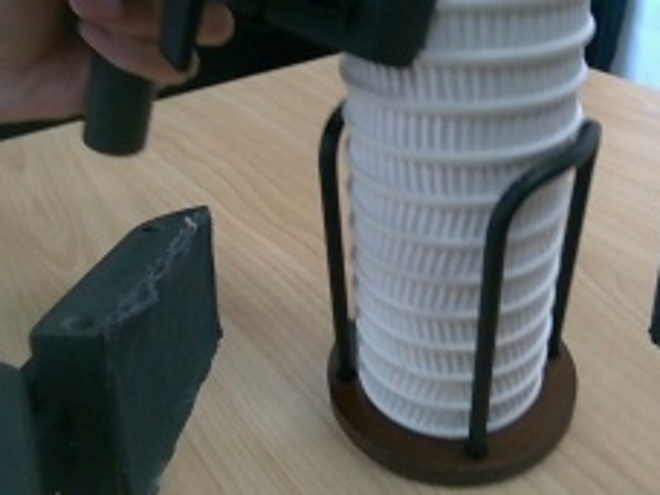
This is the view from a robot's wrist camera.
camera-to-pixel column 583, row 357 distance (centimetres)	28.7
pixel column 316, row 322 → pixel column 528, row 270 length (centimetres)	14.2
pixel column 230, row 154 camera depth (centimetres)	48.6
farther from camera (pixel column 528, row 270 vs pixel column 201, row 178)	pixel column 201, row 178
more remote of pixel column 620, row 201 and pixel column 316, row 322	pixel column 620, row 201
